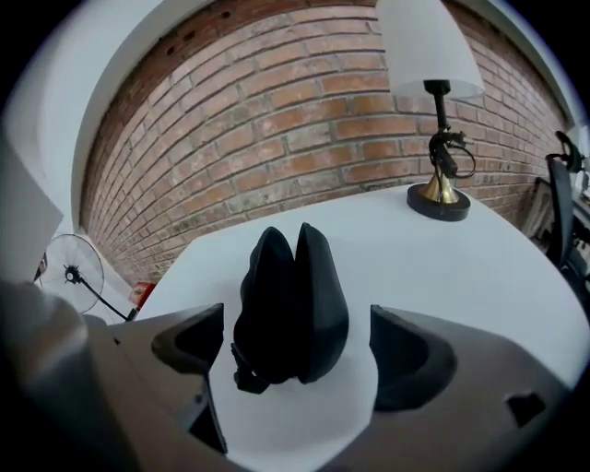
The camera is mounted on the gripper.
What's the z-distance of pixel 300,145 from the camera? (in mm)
309 mm

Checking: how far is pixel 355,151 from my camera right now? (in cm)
30.4 cm

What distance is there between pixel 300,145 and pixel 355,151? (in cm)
14.1 cm

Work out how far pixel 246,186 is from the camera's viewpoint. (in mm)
381 mm

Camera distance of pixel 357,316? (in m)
0.121 m

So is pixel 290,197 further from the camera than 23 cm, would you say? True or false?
true

